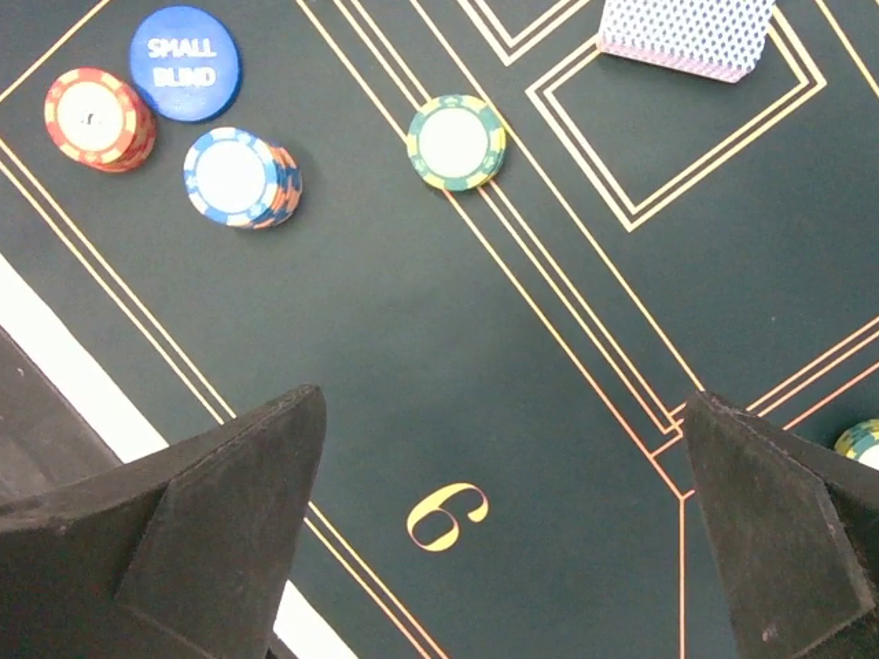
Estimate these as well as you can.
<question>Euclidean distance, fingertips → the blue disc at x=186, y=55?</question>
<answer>22.8 cm</answer>
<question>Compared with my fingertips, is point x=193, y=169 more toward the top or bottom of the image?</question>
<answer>top</answer>
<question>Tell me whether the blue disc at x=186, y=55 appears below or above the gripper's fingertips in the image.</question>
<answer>above</answer>
